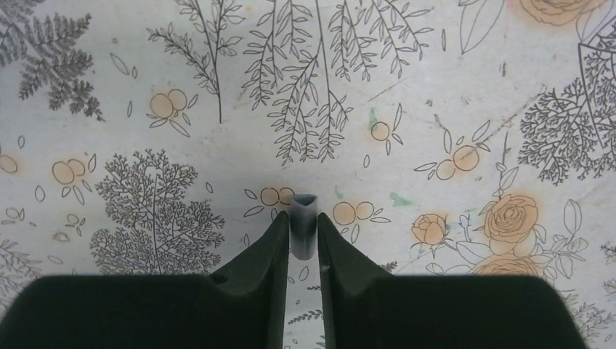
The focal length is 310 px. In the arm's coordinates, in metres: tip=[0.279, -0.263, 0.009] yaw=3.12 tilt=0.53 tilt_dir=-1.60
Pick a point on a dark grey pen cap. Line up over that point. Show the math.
Dark grey pen cap: pixel (304, 209)
Going straight down, the gripper lands at: (305, 217)
Offset right in the image ≈ 0.000 m
Offset up in the image ≈ 0.004 m
Image right, in the arm's axes = (cos(yaw), sin(yaw)) = (cos(3.12), sin(3.12)) = (-1.000, 0.022)
Image up, in the arm's axes = (-sin(yaw), cos(yaw)) = (-0.022, -1.000)
Move = offset right · image right + offset up · image up = 0.000 · (-1.000, 0.022) + 0.004 · (-0.022, -1.000) = (0.000, -0.004) m
Target = tip + move = (0.279, -0.263) + (0.000, -0.004) = (0.279, -0.267) m
Distance to move = √(0.000² + (-0.004)²) = 0.004 m
Lined up to begin with (within 0.02 m)? 0.004 < 0.02, so yes
